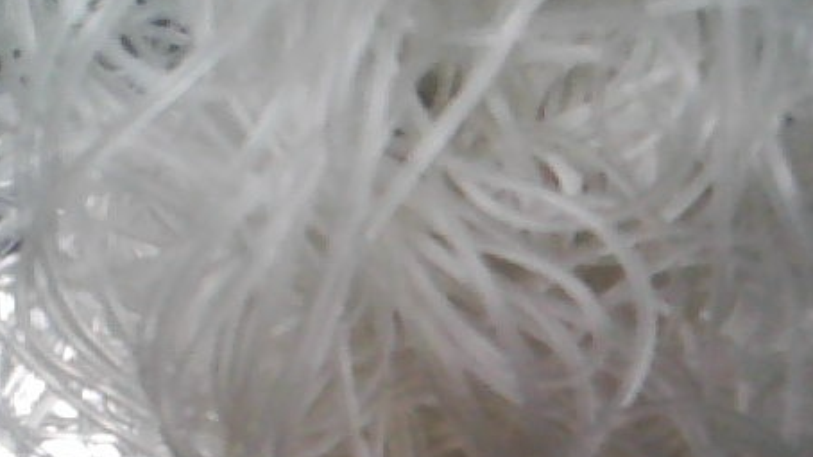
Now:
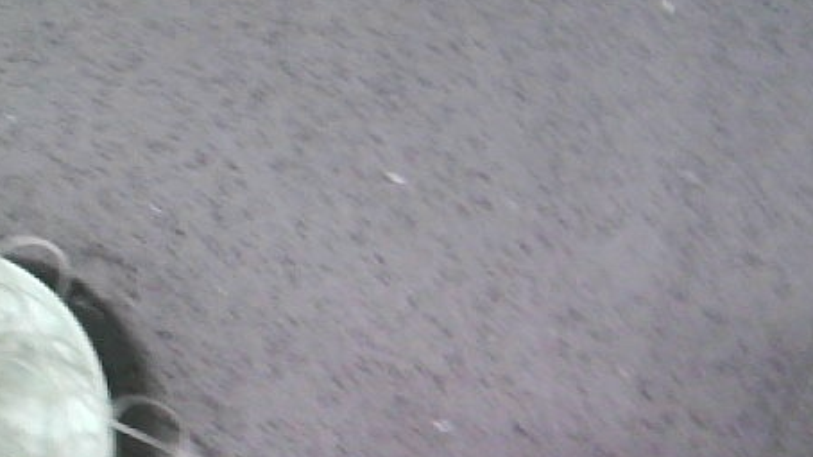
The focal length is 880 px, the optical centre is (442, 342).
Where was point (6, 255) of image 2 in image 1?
out of view
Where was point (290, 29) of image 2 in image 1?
out of view
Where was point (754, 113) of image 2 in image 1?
out of view
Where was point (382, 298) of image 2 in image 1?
out of view
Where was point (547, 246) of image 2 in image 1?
out of view
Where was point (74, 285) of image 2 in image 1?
out of view
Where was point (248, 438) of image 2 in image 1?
out of view
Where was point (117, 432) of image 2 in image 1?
out of view
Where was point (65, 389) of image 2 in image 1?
out of view
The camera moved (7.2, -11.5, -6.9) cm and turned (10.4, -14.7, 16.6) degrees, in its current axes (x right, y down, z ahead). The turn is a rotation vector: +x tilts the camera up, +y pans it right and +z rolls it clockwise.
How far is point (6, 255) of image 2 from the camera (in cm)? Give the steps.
Same point in image 1: out of view, so can't triangulate
Depth by eye ≈ 33.7 cm
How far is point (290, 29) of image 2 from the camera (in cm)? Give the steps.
Same point in image 1: out of view, so can't triangulate
Depth by eye ≈ 35.3 cm
